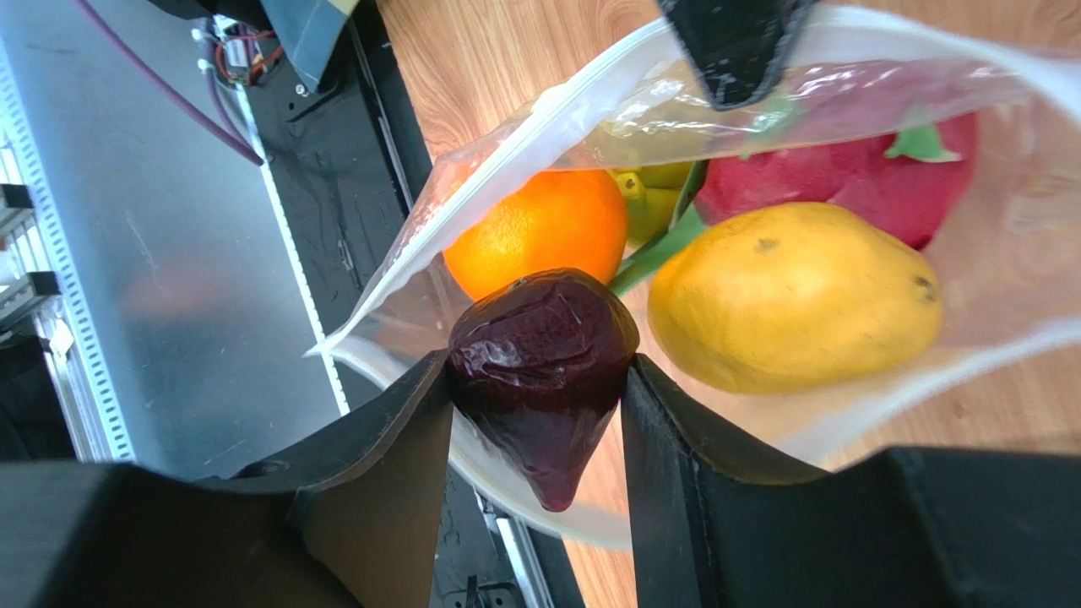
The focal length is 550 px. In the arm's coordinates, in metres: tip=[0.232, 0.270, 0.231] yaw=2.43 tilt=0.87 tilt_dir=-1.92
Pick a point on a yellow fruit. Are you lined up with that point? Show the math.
Yellow fruit: pixel (794, 297)
Going straight down, the gripper lands at: (531, 364)
Offset right in the image: about 0.067 m
Offset up in the image: about 0.018 m
Image right, in the arm's axes = (cos(yaw), sin(yaw)) = (cos(2.43), sin(2.43)) = (-0.757, 0.653)
Image up, in the arm's axes = (-sin(yaw), cos(yaw)) = (-0.653, -0.757)
Move = offset right * image right + offset up * image up = 0.067 * (-0.757, 0.653) + 0.018 * (-0.653, -0.757) = (-0.062, 0.030) m
New position = tip + move = (0.232, 0.270) + (-0.062, 0.030) = (0.170, 0.300) m
Distance to move = sqrt((-0.062)^2 + 0.030^2) = 0.069 m
Lined up (within 0.02 m)? 0.069 >= 0.02, so no
